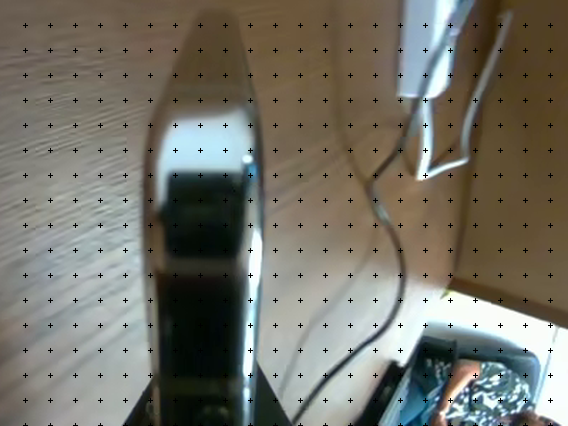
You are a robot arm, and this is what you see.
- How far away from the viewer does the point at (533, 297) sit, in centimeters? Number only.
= 78.5
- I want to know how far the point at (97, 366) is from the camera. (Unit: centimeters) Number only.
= 17.1
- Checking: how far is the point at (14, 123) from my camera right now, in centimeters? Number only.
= 12.7
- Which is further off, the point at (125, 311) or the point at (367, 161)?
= point at (367, 161)
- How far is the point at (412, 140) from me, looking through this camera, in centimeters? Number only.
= 47.3
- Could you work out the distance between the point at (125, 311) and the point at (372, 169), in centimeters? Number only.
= 26.6
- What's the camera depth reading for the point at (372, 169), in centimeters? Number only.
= 39.6
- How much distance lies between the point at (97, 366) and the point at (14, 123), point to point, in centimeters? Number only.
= 9.8
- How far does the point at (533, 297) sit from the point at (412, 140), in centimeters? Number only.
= 45.6
